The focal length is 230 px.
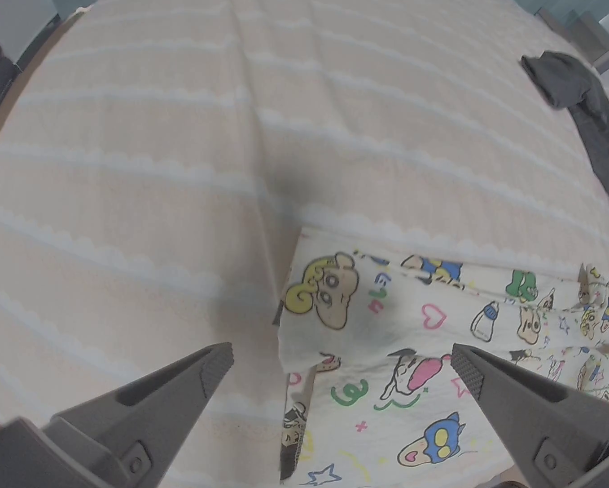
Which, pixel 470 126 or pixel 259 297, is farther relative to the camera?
pixel 470 126

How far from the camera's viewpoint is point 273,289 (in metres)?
0.16

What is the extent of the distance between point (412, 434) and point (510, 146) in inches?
13.22

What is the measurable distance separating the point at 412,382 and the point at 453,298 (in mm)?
65

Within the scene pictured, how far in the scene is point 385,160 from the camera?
0.615 feet

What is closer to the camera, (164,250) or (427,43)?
(164,250)

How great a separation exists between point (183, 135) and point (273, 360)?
18.8cm

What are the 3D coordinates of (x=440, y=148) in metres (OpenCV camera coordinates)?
(0.135, -0.097, 0.197)

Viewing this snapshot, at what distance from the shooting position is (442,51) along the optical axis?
23.3cm

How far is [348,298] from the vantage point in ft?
0.45

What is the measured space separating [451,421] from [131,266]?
10.24 inches

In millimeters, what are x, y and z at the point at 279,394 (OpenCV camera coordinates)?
(-20, 104, 147)

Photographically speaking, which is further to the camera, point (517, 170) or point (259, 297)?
point (517, 170)

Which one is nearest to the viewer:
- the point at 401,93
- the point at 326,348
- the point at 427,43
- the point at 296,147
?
the point at 326,348

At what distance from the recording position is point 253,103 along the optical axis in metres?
0.18

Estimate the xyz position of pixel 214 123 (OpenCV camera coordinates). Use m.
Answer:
(-0.078, -0.099, 0.178)

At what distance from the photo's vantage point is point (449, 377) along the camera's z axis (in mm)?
134

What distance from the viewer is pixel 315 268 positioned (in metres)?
0.14

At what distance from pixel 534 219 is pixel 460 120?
0.506ft

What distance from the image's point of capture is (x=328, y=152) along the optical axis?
0.18m

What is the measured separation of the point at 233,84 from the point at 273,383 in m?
0.25

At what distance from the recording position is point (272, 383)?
0.15m

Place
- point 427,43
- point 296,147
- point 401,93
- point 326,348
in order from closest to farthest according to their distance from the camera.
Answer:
1. point 326,348
2. point 296,147
3. point 401,93
4. point 427,43
